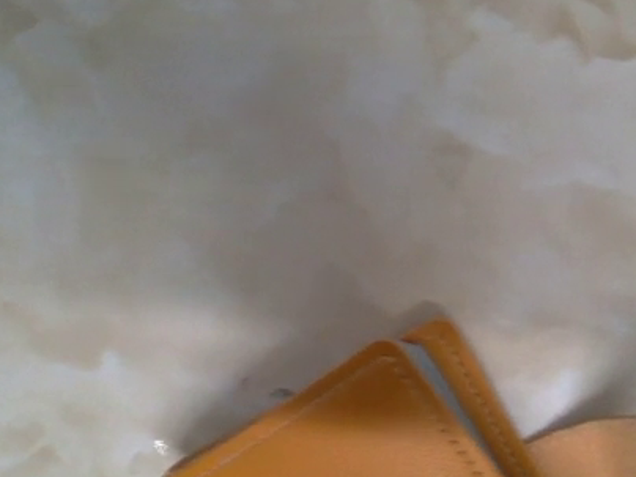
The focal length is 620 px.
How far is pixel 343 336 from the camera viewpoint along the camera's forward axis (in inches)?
6.06

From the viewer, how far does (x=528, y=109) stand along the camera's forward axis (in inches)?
5.79

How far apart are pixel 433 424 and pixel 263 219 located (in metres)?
0.063

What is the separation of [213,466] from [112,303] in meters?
0.049

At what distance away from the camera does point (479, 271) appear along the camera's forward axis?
15.1cm

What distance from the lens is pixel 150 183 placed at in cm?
15.4

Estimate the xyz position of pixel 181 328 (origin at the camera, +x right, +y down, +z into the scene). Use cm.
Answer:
(-3.4, 2.3, 15.6)

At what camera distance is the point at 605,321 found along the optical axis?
0.491 feet

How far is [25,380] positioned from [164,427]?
3.8 centimetres

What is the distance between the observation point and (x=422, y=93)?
14.8cm

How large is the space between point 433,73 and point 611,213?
0.179ft

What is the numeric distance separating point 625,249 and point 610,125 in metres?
0.030

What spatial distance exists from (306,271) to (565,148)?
0.226 feet

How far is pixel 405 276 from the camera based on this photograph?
15.2 centimetres

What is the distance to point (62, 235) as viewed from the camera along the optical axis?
0.156 metres

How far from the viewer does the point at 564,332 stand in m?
0.150

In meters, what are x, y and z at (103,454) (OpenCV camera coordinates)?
(-0.056, 0.057, 0.160)

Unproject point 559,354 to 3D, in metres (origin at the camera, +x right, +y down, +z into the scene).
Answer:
(0.061, 0.029, 0.151)
